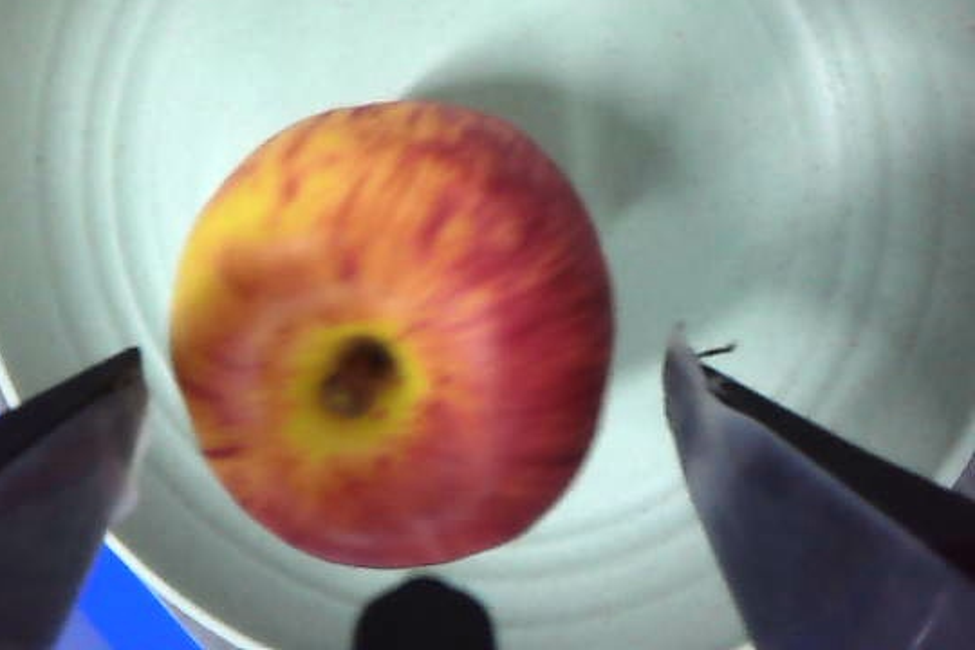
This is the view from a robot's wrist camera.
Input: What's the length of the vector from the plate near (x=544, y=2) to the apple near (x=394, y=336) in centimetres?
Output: 8.0 centimetres
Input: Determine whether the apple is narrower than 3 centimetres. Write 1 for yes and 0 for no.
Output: 0
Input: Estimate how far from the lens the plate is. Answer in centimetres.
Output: 15.7 centimetres
